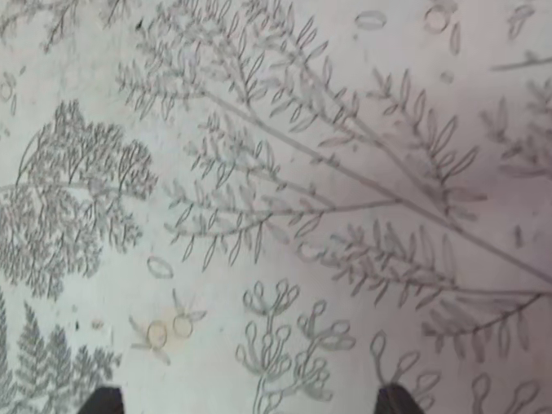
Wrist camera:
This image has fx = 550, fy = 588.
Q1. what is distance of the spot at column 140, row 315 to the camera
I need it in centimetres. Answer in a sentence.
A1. From the lens, the spot at column 140, row 315 is about 16.8 cm away.

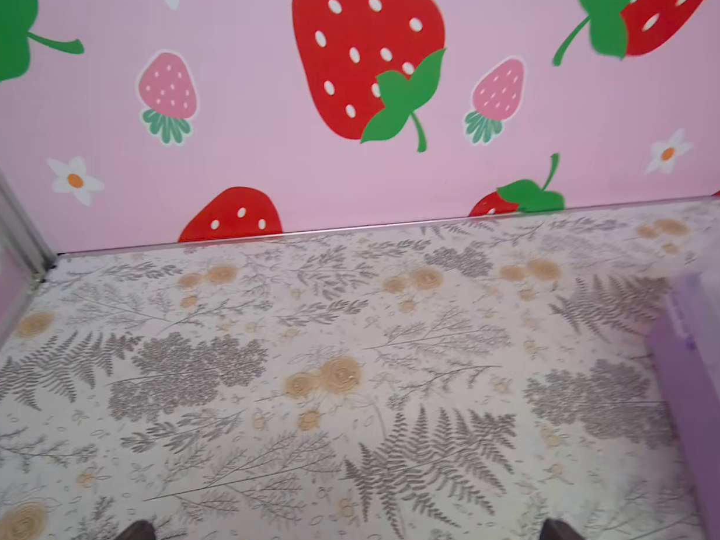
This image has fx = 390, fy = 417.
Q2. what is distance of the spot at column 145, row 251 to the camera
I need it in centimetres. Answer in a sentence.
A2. From the lens, the spot at column 145, row 251 is about 54.6 cm away.

